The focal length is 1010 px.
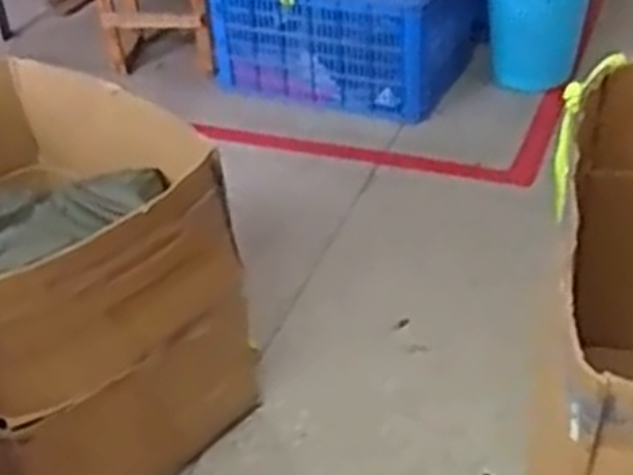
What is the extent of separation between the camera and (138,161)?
162.0 centimetres

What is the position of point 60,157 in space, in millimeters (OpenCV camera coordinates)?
(-457, -143, 1783)

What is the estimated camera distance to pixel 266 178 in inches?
85.23

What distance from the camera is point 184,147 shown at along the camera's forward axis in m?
1.60

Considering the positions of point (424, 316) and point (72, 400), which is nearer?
point (72, 400)

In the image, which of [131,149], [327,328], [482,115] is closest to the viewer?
[131,149]

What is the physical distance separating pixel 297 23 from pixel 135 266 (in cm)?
119.4

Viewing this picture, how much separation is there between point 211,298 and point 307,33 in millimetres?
1083

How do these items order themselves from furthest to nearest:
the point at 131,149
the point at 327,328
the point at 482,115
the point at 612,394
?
1. the point at 482,115
2. the point at 327,328
3. the point at 131,149
4. the point at 612,394

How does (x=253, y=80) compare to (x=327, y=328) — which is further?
(x=253, y=80)

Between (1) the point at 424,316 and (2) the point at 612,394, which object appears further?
(1) the point at 424,316

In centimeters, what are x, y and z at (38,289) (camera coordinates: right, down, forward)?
(-34.9, 6.5, 125.2)

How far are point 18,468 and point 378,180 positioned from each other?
1.05m

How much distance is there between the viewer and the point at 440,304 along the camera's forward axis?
6.134 ft

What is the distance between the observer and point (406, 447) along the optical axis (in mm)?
1628

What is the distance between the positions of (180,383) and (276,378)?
31.7cm

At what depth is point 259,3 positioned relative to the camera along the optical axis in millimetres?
2396

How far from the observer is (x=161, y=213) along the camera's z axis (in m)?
1.33

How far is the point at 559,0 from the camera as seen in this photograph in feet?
7.58

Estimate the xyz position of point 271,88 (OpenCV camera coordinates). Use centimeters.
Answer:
(-11.1, -36.8, 250.4)

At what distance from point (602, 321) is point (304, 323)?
1.718 ft

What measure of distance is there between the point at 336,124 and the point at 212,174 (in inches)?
42.72

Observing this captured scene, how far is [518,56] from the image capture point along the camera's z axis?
2.43 m
